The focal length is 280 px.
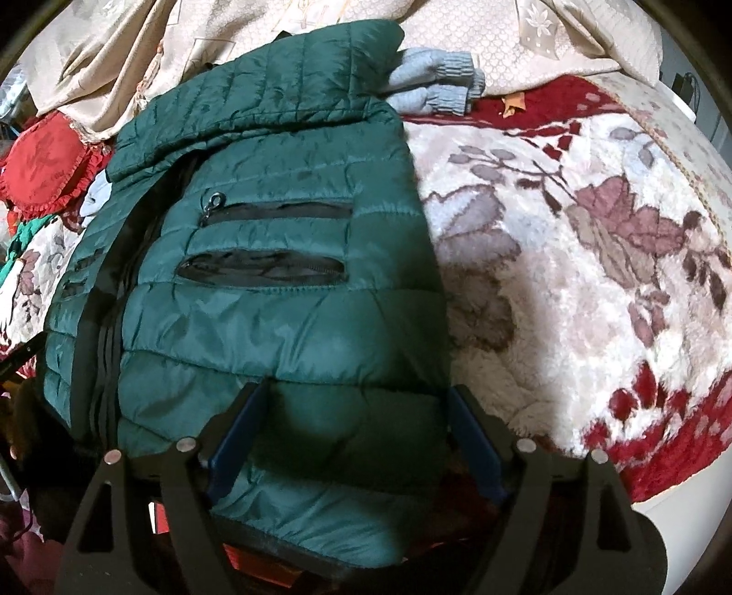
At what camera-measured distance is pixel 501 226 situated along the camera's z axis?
16.0 cm

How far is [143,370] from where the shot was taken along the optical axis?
13.2 cm

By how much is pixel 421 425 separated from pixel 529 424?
0.208ft

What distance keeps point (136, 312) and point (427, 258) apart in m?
0.184

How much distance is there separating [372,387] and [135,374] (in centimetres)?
14.5

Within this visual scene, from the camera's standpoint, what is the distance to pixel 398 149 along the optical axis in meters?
0.172

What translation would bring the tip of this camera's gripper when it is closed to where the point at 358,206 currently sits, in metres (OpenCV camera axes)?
(0.002, -0.097, 0.023)

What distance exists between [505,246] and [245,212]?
167mm

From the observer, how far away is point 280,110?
21.0 centimetres

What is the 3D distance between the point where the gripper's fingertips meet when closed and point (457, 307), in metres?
0.067

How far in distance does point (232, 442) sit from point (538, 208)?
23.4 centimetres

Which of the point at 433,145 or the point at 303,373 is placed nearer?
the point at 303,373

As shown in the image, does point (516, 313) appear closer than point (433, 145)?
Yes

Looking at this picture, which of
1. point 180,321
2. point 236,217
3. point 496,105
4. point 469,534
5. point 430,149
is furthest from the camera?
point 496,105

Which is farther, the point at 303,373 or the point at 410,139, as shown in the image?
the point at 410,139

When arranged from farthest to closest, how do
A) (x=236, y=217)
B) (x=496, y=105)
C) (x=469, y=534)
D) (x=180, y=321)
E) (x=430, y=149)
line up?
(x=496, y=105), (x=430, y=149), (x=236, y=217), (x=180, y=321), (x=469, y=534)

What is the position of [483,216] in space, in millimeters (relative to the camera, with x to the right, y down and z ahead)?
(86, -64, 165)

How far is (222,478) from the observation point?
6.4 cm

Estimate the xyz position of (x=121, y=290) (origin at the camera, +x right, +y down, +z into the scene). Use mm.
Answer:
(-188, -18, 170)

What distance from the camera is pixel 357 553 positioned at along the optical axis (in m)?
0.083

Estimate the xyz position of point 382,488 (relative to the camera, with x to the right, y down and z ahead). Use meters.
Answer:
(0.011, 0.067, 0.092)

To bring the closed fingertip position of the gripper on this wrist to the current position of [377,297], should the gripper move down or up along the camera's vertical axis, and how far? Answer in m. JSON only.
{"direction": "up", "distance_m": 0.043}

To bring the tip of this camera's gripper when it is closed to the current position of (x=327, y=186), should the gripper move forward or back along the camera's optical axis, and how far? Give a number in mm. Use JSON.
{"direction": "forward", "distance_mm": 33}

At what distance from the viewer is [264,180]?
0.177 metres

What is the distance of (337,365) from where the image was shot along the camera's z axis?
111 mm

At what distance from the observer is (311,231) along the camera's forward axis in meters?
0.149

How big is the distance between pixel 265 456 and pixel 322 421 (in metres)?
0.031
